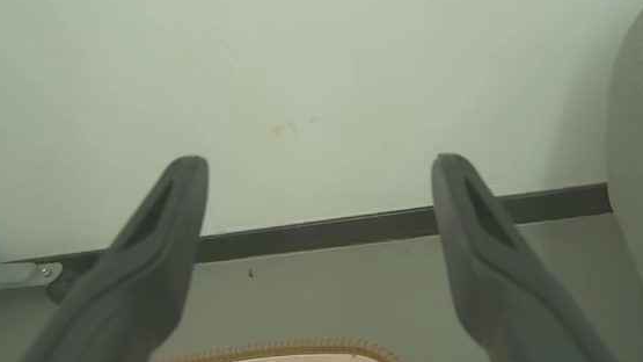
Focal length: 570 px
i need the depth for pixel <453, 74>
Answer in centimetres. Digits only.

62.1

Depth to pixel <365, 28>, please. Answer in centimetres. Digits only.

60.6

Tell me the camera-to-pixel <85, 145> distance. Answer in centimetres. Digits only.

78.0

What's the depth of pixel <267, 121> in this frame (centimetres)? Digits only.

70.4

